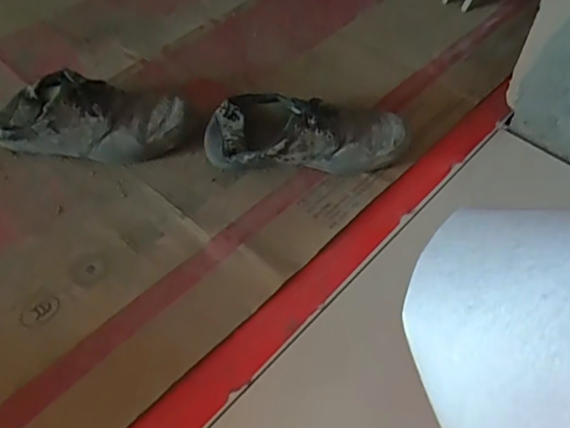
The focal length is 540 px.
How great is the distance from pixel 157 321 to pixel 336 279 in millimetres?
204

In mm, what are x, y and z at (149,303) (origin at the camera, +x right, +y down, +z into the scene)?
(-151, 100, 617)

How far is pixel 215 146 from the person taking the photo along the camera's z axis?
0.712 meters

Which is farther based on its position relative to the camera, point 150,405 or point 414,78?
point 414,78

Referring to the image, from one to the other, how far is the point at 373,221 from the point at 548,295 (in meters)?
0.357

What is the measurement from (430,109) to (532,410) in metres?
0.576

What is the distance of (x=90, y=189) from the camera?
70.1 centimetres

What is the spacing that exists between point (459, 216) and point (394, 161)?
29.3 cm

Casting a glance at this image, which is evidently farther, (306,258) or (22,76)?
(22,76)

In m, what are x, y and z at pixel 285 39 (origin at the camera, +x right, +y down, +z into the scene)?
(0.001, -0.279, 0.869)

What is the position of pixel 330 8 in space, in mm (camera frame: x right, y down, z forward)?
(84, -376, 995)

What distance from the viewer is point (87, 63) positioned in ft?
2.788

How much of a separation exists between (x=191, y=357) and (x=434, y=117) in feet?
1.663

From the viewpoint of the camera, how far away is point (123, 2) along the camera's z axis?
903mm

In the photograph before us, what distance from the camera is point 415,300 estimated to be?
0.394m

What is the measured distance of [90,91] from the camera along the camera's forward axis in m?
0.695

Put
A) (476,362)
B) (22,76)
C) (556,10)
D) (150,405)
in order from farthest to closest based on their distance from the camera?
(22,76)
(556,10)
(150,405)
(476,362)

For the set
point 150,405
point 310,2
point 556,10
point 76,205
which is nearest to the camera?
point 150,405

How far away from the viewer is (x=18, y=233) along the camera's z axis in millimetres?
662

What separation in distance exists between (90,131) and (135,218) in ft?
0.414

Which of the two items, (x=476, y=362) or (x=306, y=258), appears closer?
(x=476, y=362)

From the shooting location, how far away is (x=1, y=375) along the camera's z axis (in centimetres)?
55.9

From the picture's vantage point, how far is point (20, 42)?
861 millimetres
